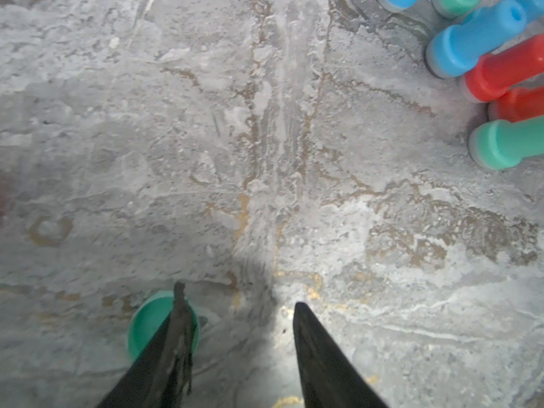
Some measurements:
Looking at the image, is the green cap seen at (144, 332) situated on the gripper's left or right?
Pretty sure it's left.

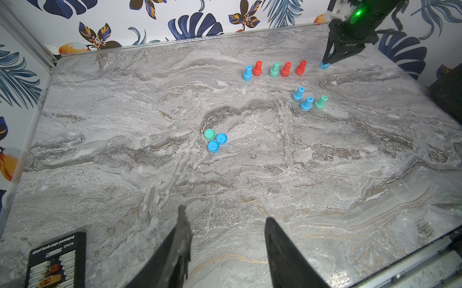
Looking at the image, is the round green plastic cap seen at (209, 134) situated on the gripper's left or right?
Pretty sure it's left.

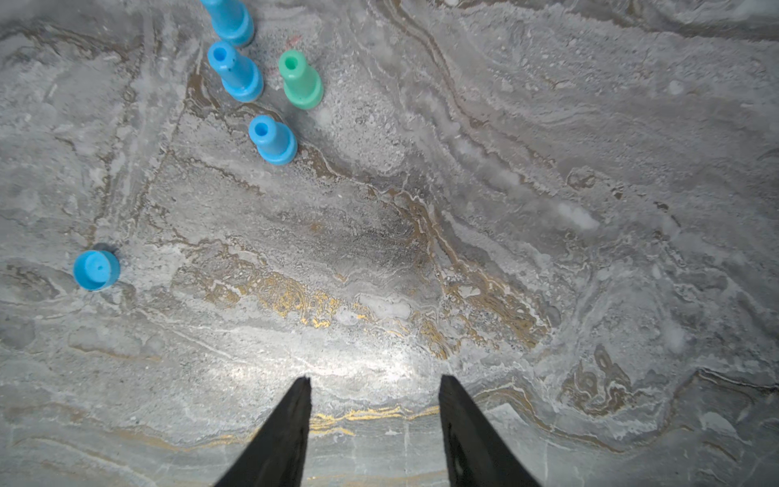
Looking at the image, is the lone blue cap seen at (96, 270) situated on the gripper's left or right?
Pretty sure it's left.

